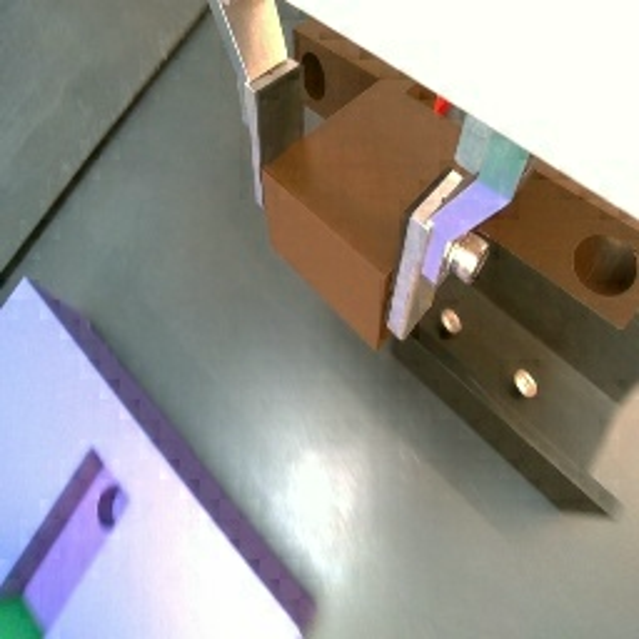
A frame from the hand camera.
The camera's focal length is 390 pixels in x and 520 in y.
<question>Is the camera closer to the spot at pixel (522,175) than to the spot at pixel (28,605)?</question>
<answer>Yes</answer>
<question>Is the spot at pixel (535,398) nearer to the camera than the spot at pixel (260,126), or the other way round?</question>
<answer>The spot at pixel (260,126)</answer>
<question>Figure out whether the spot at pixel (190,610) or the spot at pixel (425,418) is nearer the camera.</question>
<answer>The spot at pixel (190,610)</answer>
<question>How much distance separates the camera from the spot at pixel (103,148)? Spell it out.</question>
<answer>Thirty-four centimetres</answer>
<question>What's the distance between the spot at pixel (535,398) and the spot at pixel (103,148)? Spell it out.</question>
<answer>Thirty-six centimetres</answer>
